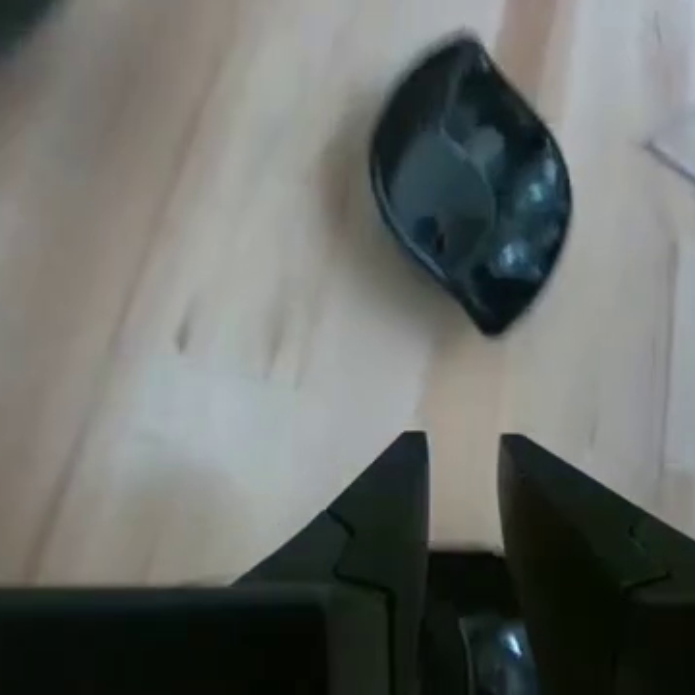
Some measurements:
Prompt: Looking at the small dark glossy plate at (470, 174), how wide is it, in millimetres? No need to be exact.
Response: 85 mm

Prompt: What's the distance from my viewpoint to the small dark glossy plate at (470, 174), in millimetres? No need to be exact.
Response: 225 mm

